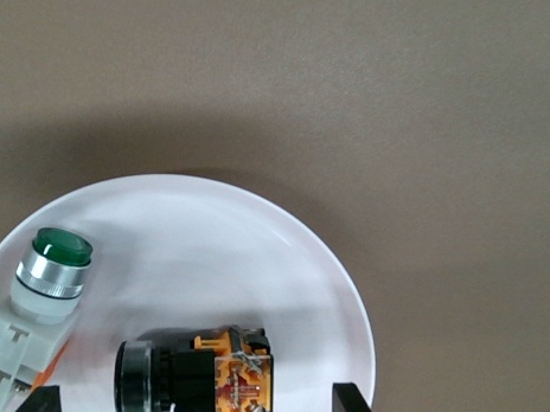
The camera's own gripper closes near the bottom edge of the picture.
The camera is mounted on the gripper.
Q1. Describe the move, relative to the hand, that would put the fingertips at the plate near column 196, row 252. In centimetres, please. No need to be exact. Tell me briefly.
A1. Approximately 0 cm left, 4 cm up and 5 cm forward.

